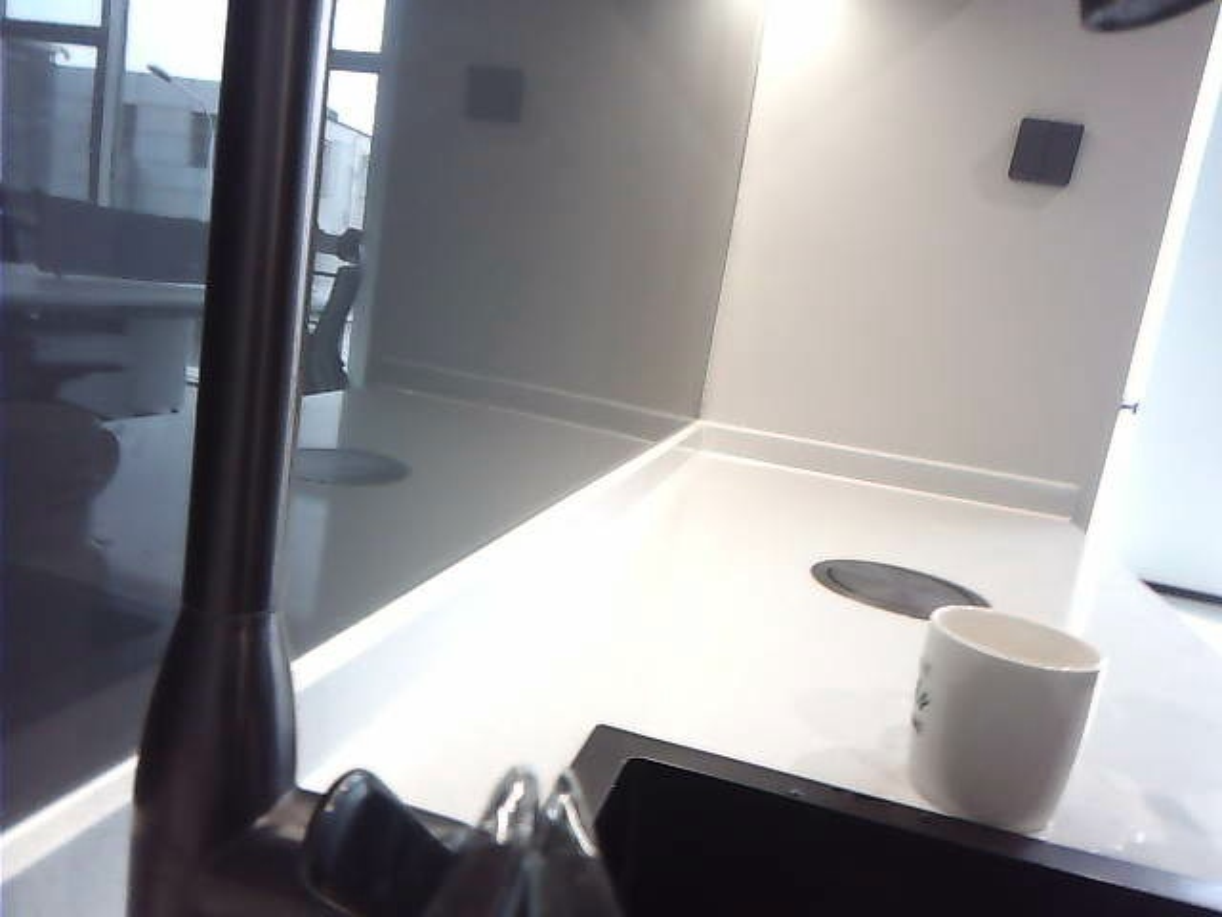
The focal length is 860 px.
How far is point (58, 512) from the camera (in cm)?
27.8
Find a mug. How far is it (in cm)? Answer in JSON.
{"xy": [999, 713], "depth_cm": 43.7}
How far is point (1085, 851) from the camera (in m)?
0.420
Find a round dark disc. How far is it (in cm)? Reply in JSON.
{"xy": [898, 589], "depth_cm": 83.8}
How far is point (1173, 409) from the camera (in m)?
2.963
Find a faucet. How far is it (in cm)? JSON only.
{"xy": [251, 383], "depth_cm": 21.2}
